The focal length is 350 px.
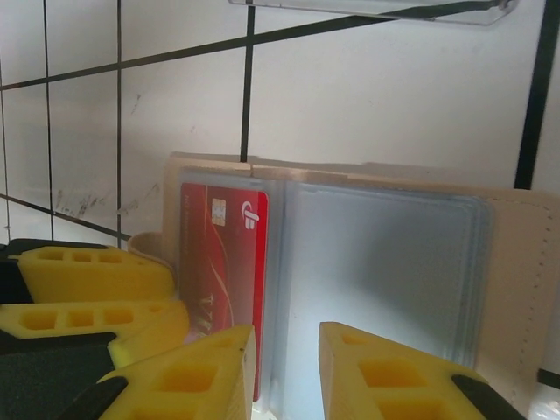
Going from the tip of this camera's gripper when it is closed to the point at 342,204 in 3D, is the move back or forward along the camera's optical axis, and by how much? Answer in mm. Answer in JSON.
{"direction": "forward", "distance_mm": 20}

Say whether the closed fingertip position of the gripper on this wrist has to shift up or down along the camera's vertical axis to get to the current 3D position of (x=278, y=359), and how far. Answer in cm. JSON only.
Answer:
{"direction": "down", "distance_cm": 2.3}

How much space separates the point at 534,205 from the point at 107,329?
0.131 metres

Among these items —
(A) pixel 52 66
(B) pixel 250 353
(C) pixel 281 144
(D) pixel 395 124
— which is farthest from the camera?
(A) pixel 52 66

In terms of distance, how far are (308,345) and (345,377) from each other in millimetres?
66

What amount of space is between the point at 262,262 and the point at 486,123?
0.085 metres

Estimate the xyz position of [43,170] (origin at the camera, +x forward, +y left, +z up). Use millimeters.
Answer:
(272, 188, 35)

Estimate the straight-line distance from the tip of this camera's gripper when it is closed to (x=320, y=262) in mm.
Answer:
34

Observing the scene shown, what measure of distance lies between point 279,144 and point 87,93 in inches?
6.21

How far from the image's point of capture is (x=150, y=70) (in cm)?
18.0

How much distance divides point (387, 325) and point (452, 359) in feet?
0.065

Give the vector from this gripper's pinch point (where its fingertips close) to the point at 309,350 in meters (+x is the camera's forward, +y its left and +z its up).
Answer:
(0.033, -0.009, -0.015)

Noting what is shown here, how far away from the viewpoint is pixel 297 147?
13.1cm

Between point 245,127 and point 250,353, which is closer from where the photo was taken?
point 250,353

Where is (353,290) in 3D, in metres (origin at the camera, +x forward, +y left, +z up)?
(0.113, -0.024, -0.025)

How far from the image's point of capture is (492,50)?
92 millimetres

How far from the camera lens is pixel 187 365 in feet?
0.231

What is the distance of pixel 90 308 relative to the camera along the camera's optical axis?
0.396 feet

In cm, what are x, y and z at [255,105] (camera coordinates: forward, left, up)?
(14.1, 1.0, 4.4)

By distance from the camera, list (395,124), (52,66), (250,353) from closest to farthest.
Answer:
(250,353)
(395,124)
(52,66)

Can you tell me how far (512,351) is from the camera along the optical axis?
9.2 centimetres

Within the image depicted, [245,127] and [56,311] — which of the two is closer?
[56,311]

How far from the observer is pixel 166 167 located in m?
0.179

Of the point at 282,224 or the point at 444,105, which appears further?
the point at 282,224

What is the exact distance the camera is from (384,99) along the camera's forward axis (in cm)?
11.0

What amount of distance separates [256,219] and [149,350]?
0.060m

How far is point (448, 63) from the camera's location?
98 millimetres
